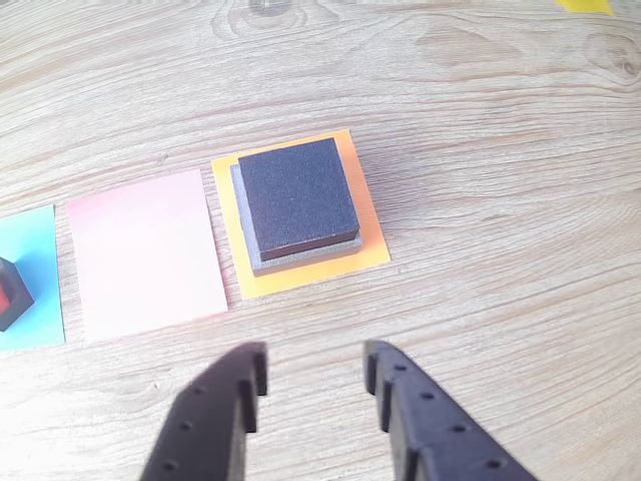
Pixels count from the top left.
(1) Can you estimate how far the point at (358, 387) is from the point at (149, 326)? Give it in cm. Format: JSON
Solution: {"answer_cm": 23.8}
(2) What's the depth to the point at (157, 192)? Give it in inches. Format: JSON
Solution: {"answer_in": 12.0}
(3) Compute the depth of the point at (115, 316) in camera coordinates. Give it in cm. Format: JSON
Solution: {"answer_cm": 27.5}
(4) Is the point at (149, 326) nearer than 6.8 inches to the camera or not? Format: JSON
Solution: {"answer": false}
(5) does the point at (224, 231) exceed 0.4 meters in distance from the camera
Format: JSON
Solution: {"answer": false}
